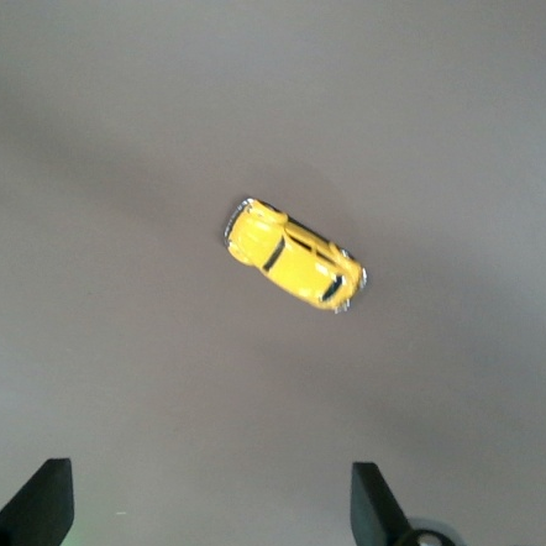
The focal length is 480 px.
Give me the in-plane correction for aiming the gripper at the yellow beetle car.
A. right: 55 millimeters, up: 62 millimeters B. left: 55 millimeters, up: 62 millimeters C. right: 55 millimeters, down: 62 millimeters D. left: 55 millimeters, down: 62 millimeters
A. right: 55 millimeters, up: 62 millimeters
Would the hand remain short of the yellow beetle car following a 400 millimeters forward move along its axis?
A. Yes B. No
B. No
